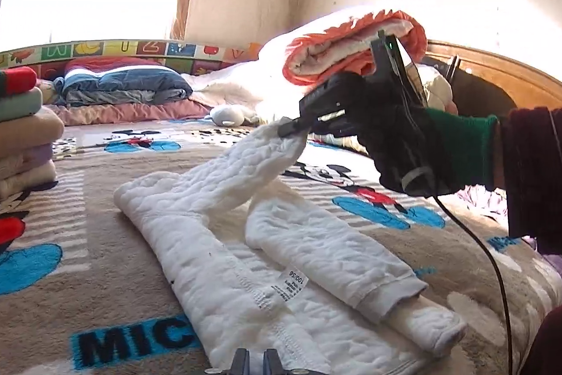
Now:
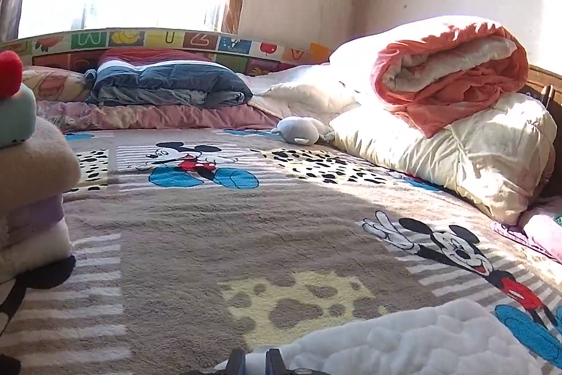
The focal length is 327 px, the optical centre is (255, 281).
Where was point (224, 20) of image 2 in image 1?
[172, 29]
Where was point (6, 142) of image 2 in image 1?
[25, 114]
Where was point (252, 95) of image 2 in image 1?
[193, 91]
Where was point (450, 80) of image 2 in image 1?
[349, 61]
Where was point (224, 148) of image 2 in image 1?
[164, 131]
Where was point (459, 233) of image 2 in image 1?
[333, 167]
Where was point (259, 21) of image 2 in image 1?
[202, 27]
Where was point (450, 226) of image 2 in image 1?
[326, 164]
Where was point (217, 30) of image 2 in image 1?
[166, 37]
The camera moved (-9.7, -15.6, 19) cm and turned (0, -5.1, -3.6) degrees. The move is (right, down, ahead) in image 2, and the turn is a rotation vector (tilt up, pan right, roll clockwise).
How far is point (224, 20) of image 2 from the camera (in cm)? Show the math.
In image 1: (172, 29)
Lens distortion: too large to triangulate
Estimated depth ≈ 119.2 cm
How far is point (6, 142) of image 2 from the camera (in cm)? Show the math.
In image 1: (25, 114)
Lens distortion: too large to triangulate
Estimated depth ≈ 17.2 cm
